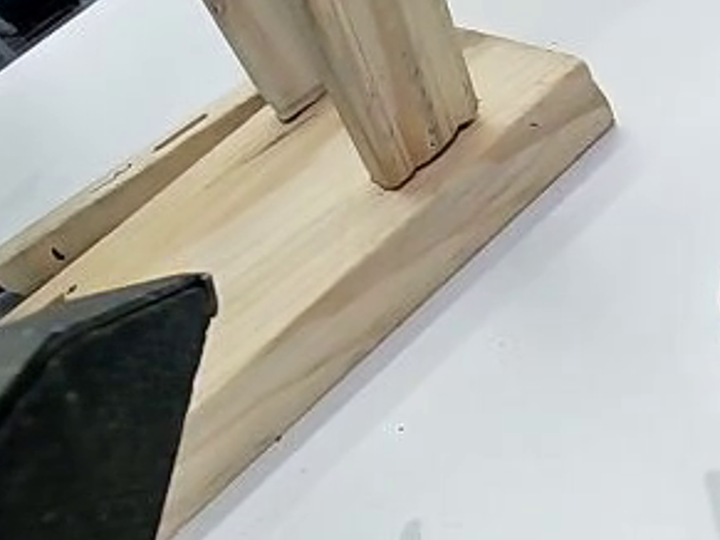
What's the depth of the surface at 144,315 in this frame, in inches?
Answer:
3.5
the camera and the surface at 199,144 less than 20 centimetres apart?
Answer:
No
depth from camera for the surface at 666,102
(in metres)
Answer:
0.223
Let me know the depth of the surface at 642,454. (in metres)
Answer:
0.155
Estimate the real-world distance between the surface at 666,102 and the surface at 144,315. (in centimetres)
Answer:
18.8
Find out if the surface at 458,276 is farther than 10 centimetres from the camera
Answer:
Yes
